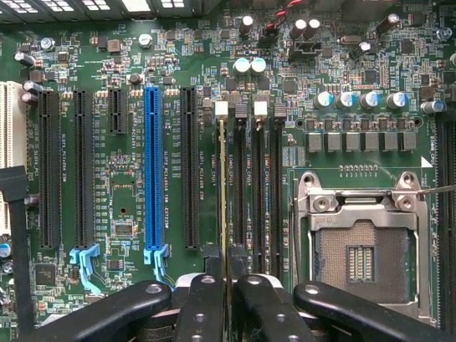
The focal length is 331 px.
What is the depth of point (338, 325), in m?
0.091
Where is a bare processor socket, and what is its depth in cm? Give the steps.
Position in the image: (361, 254)
Edges: (294, 247), (428, 247)
Apparent span = 428 − 294 = 134 px
Real span ≈ 7.6 cm
Distance = focal length × real span ÷ apparent span = 331 × 7.6 ÷ 134 = 18.8 cm
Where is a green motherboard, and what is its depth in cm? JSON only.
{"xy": [129, 66], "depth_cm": 19.3}
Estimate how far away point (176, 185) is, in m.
0.191
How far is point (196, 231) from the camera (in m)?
0.186
